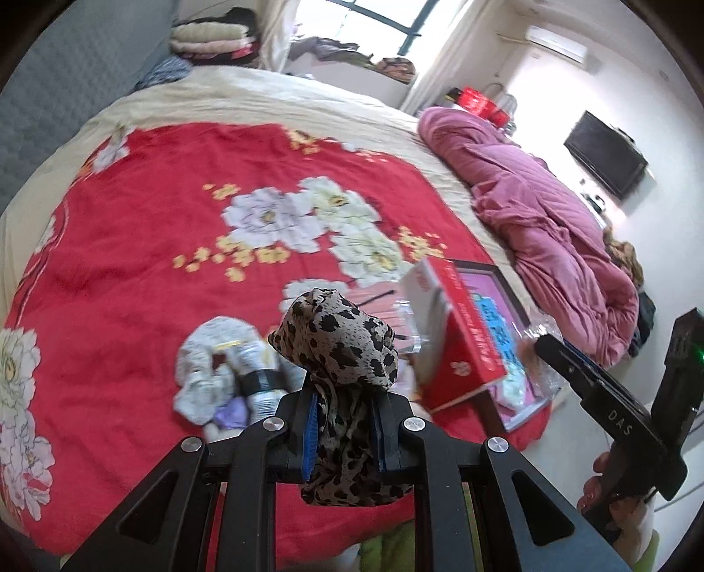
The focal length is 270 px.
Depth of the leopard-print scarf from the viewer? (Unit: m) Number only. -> 0.091
